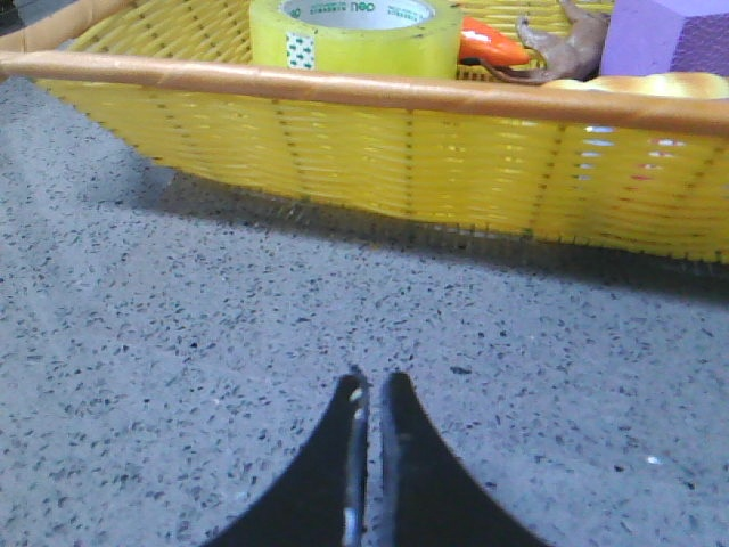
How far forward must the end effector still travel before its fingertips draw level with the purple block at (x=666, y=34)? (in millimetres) 198
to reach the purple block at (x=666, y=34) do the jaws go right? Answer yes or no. Yes.
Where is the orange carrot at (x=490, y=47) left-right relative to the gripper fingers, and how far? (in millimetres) 76 to the right
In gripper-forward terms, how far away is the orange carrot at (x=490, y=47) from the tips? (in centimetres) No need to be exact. 26
